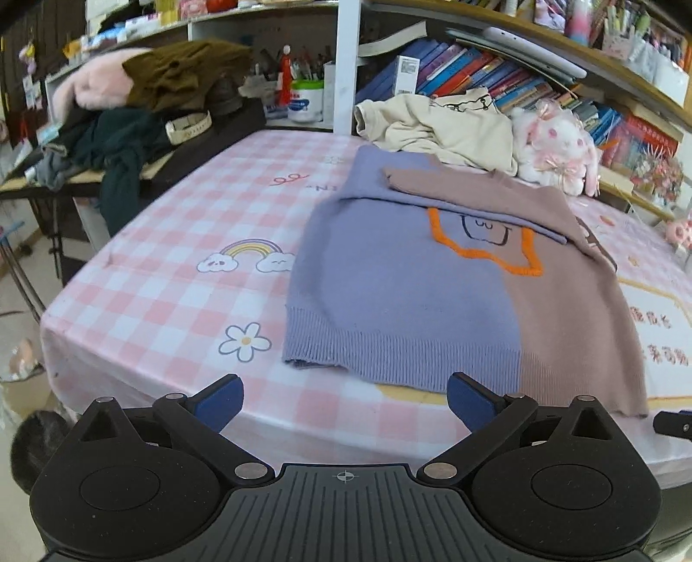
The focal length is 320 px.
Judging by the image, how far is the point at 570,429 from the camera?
0.07 m

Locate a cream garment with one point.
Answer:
(445, 125)

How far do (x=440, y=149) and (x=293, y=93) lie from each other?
14.18 inches

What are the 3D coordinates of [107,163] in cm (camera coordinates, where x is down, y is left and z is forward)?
(-25.1, 44.6, 43.9)

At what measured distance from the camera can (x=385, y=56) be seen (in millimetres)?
571

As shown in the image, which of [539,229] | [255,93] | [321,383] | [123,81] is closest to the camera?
[321,383]

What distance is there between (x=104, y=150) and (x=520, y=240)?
2.267 ft

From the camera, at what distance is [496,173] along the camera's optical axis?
1.621 ft

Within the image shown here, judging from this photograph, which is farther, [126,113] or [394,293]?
[126,113]

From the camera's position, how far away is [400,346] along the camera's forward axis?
0.776 feet

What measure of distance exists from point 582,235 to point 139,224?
61.4cm

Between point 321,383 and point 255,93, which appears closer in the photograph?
point 321,383

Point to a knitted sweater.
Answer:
(433, 293)

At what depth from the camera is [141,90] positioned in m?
0.43

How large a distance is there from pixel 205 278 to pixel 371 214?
0.649 feet

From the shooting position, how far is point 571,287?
0.30 metres

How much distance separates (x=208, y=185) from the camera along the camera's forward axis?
427 mm

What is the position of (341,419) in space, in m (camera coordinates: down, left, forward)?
(0.078, 0.003, 0.200)

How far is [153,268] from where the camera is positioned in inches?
11.49
